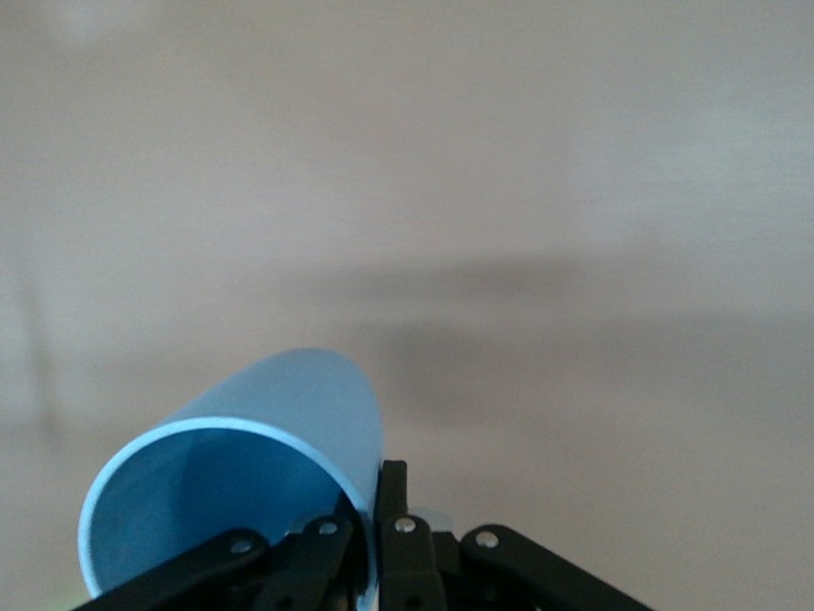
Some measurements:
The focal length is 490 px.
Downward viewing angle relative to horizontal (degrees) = 65
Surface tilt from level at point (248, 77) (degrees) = 0
